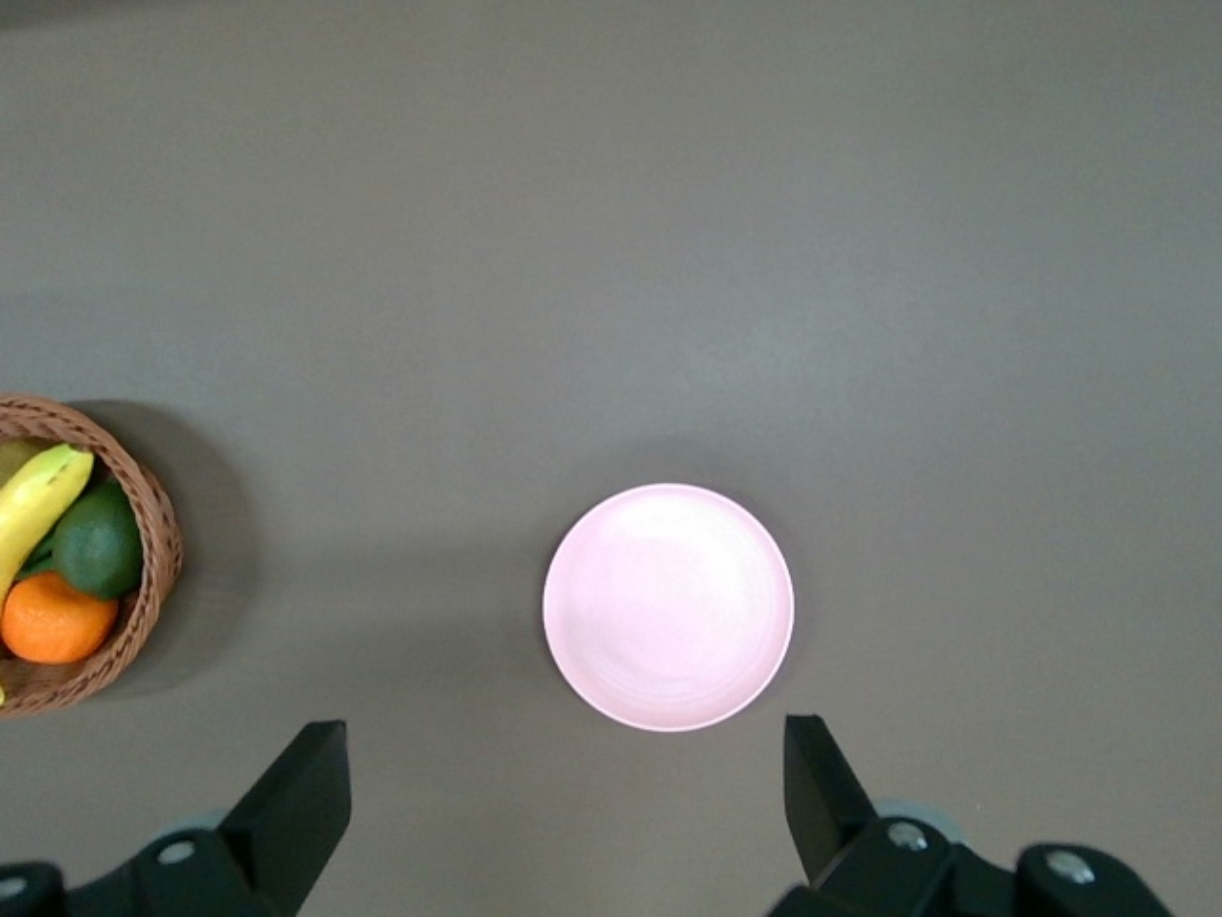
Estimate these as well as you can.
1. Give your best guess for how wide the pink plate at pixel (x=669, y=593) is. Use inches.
around 7.7 inches
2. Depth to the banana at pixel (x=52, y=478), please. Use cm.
around 52.8 centimetres
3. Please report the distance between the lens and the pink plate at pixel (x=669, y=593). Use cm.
around 59.5 centimetres
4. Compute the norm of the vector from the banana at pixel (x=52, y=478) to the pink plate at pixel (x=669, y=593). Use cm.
around 46.4 centimetres
